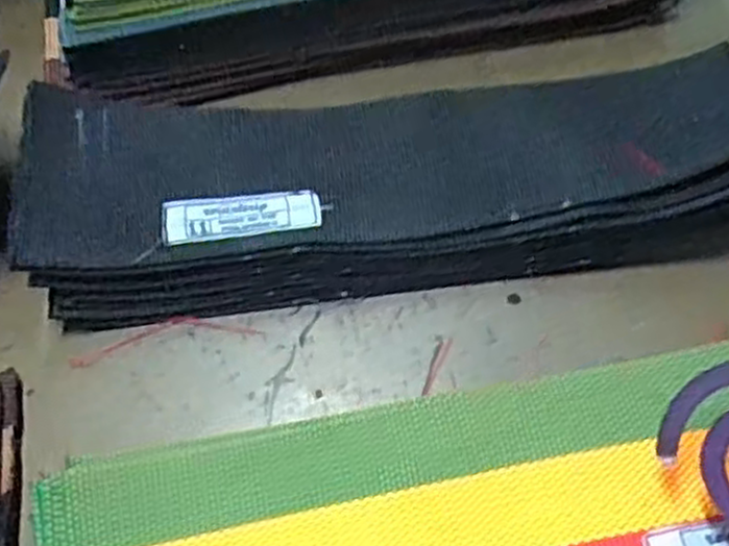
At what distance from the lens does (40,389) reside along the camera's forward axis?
324 millimetres

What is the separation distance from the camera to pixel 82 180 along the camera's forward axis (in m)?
0.332

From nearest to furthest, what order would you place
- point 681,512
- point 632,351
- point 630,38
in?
point 681,512, point 632,351, point 630,38

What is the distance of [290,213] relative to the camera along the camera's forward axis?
0.328 metres

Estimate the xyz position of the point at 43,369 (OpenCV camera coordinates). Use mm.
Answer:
(-125, 37, 328)

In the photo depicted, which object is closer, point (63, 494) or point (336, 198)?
point (63, 494)

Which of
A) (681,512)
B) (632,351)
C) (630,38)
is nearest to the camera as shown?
(681,512)

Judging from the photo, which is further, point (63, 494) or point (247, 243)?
point (247, 243)

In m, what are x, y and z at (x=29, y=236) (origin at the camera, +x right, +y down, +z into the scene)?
(-0.126, -0.014, 0.318)

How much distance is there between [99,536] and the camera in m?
0.258

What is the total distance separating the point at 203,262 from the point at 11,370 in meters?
0.085

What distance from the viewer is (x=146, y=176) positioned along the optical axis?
1.108ft

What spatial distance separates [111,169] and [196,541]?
0.155m

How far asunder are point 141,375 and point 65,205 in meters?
0.072

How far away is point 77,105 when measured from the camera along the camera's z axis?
0.344 m

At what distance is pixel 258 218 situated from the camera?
32.8 cm

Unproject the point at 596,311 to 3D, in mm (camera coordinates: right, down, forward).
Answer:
(91, 15, 322)

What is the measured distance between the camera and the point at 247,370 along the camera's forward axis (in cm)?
32.3

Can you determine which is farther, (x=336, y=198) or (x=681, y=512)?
(x=336, y=198)

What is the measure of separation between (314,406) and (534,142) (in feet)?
0.463

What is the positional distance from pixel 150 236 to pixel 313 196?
0.213 ft

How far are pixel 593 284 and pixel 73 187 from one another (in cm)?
20.9

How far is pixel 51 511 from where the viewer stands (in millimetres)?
258
